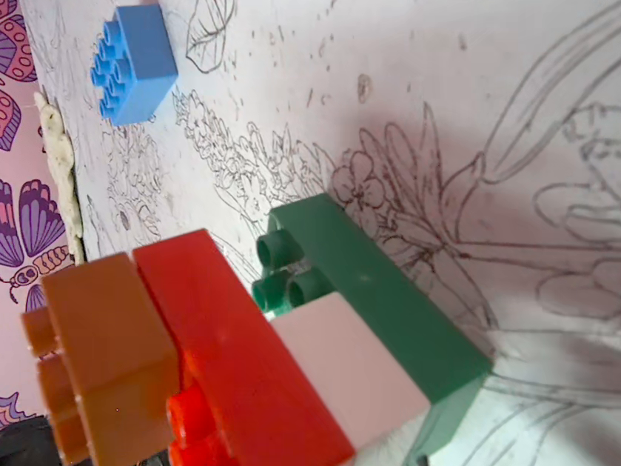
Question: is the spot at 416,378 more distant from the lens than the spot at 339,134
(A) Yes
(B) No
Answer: (B) No

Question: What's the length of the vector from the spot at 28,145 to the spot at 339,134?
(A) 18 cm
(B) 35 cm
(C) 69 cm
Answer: (C) 69 cm

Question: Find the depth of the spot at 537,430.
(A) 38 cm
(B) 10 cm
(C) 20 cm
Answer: (B) 10 cm

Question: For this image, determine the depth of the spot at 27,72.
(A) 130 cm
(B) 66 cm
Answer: (B) 66 cm

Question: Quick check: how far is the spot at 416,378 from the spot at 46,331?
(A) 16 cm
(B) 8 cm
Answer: (B) 8 cm

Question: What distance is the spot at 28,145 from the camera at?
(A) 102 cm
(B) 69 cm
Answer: (B) 69 cm

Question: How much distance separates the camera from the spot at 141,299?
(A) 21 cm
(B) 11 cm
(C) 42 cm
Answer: (B) 11 cm

